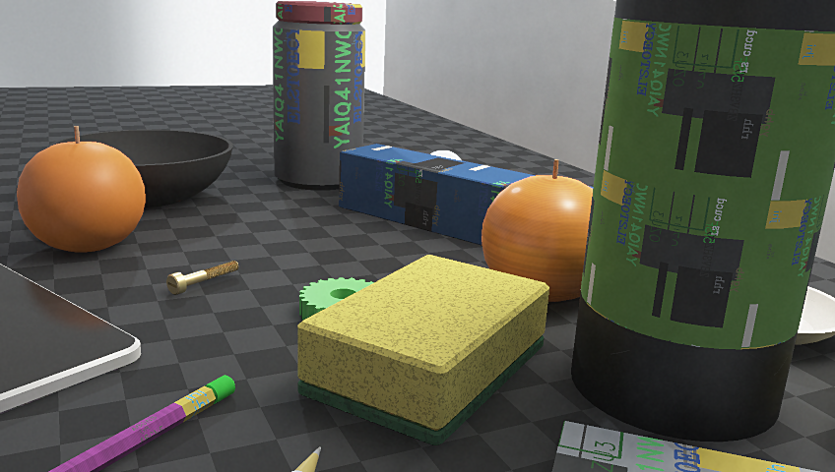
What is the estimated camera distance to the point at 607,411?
1.018ft

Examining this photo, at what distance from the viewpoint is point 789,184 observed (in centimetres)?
26.4

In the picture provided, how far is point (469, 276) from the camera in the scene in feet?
1.181

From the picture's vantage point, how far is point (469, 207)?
1.658 feet

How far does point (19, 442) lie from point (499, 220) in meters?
0.240

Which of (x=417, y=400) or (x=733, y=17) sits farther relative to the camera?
(x=417, y=400)

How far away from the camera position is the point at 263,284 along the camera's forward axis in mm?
425

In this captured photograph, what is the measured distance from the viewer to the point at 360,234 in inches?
20.38

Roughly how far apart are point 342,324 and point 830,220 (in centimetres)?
43.7

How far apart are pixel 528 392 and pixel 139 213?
0.881ft

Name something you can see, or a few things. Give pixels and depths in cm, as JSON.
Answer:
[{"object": "jar", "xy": [316, 89], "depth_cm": 59.0}]

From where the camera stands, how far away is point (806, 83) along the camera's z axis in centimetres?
25.2

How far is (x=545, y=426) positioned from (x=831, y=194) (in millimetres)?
389

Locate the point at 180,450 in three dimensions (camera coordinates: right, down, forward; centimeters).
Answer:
(-8.5, 7.8, 27.3)

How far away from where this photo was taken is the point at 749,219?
10.47 inches

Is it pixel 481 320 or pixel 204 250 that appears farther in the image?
pixel 204 250

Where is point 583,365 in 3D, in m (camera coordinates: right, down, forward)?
(0.071, 0.055, 0.322)

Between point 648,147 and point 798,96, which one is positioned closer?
point 798,96
